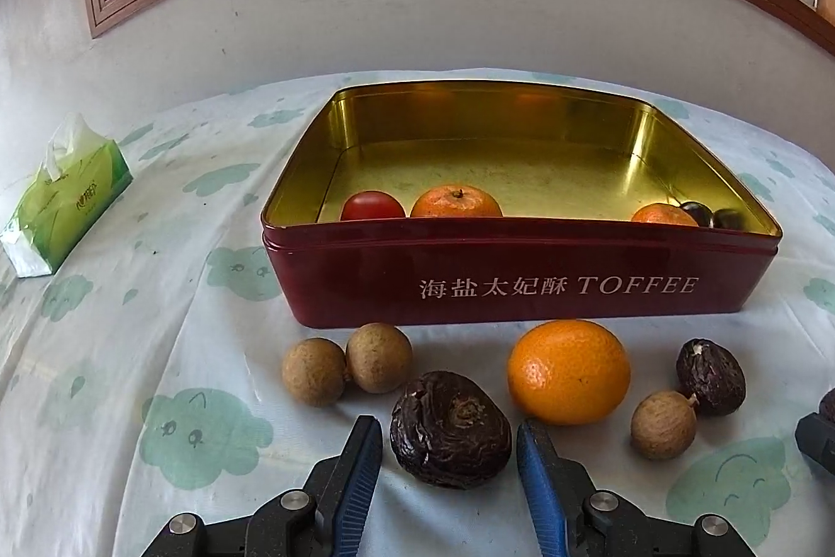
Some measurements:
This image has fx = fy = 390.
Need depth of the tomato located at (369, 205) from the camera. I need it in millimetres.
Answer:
Maybe 170 mm.
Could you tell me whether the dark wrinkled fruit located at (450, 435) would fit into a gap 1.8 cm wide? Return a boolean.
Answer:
False
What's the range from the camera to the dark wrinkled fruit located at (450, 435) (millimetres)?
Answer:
103 mm from the camera.
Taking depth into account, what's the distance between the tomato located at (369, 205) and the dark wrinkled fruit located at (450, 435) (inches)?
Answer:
That's roughly 4.5 in.
